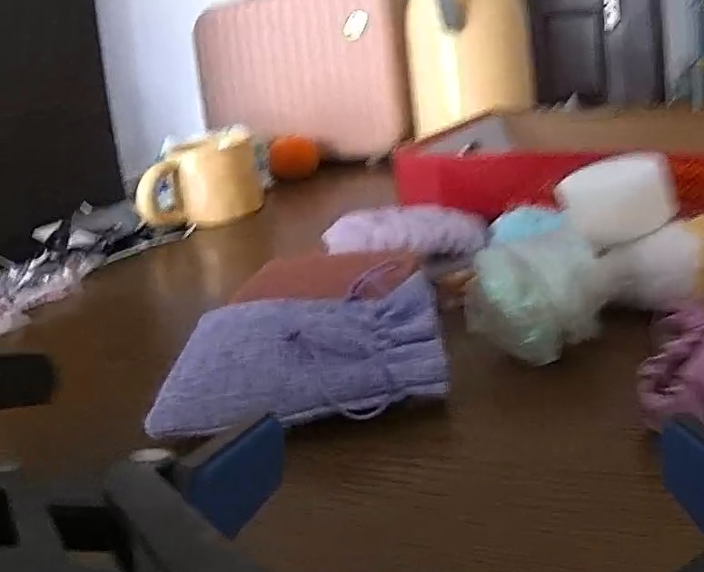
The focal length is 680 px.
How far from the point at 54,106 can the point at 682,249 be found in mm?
659

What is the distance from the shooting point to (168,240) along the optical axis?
0.648 m

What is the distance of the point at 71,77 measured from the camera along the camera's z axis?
0.705 meters

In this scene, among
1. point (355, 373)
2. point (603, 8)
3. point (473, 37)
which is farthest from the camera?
point (603, 8)

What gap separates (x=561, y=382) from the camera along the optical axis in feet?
0.982

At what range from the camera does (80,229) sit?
0.619 metres

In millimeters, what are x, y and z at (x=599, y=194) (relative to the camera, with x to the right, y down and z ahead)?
(127, -47, 331)

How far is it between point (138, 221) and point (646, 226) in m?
0.500

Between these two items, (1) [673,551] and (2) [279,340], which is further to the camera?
(2) [279,340]

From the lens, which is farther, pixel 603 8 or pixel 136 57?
pixel 603 8

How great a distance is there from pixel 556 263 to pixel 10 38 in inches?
24.86

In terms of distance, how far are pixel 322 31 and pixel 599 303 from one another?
616 millimetres

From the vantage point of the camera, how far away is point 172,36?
11.466 feet

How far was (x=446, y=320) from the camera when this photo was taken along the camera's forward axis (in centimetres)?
38.6

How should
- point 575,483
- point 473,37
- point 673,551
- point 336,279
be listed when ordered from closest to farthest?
point 673,551 → point 575,483 → point 336,279 → point 473,37

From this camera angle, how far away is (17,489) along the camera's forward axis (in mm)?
90

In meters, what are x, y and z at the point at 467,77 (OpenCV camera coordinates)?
(0.121, -0.226, 0.703)

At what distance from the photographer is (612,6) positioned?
4.327 metres

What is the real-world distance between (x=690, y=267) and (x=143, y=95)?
3877mm

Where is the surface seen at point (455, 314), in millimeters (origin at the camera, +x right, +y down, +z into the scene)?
(60, 17, 391)

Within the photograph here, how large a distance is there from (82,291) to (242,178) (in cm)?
21.4

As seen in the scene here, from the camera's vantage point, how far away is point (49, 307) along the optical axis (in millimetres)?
517

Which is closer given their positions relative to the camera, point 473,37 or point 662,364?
point 662,364
